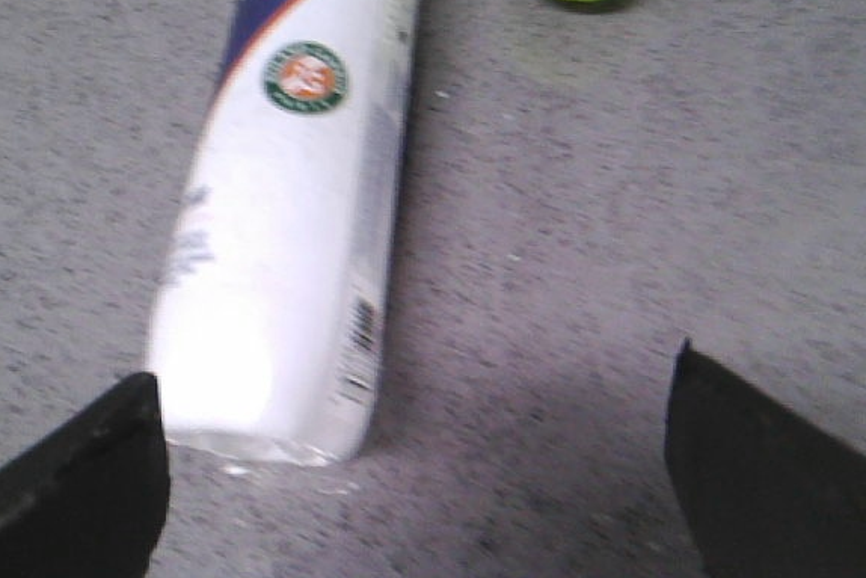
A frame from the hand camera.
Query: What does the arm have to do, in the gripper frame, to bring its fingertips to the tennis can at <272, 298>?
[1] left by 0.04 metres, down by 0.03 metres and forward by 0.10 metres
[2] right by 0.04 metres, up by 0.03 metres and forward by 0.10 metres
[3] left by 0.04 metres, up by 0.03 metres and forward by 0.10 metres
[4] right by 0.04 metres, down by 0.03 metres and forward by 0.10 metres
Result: 1
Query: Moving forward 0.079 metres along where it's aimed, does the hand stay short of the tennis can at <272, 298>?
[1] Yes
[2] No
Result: 1
